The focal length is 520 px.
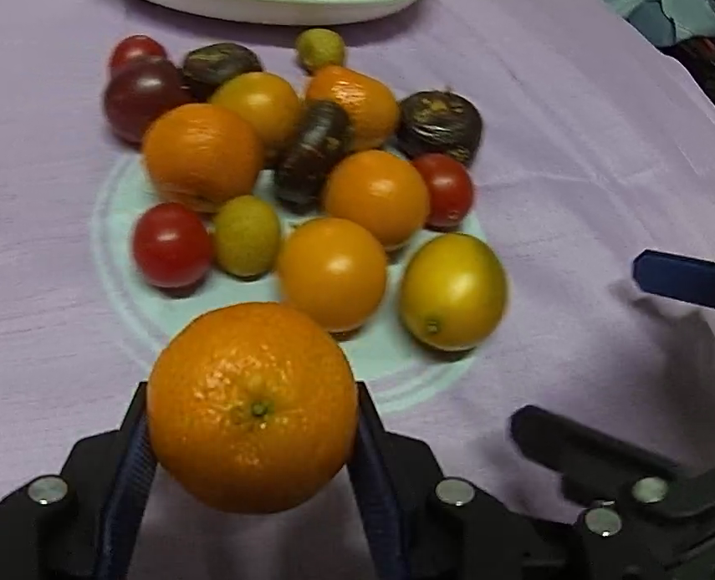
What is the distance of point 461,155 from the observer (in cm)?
22.8

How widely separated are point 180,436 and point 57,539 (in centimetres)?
3.2

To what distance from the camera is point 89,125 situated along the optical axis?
203 millimetres

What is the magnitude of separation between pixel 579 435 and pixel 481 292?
0.058 meters

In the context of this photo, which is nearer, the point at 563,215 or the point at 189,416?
the point at 189,416

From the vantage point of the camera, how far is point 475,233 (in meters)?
0.219

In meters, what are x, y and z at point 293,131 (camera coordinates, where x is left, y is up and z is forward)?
(0.022, 0.058, 0.182)

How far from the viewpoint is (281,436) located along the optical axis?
0.090m

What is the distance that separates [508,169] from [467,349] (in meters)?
0.112

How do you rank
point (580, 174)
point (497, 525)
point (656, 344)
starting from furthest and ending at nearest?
point (580, 174) → point (656, 344) → point (497, 525)

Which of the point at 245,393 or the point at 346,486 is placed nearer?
the point at 245,393

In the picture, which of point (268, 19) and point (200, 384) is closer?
point (200, 384)

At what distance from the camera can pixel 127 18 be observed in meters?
0.260

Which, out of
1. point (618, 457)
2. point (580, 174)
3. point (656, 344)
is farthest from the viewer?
point (580, 174)

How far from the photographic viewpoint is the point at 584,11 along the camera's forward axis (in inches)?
17.28

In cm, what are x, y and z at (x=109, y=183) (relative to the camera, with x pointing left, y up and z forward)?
(9.9, 4.3, 18.8)

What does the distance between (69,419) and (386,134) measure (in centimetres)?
17.4

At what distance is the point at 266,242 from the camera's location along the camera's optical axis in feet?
0.558

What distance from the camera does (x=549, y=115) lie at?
0.295 meters

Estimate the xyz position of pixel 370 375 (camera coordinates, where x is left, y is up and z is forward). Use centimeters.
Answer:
(-0.5, -2.8, 16.9)

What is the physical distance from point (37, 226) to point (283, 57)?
16.8cm

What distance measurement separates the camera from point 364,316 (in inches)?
6.42

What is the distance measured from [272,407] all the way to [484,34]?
34.2 centimetres
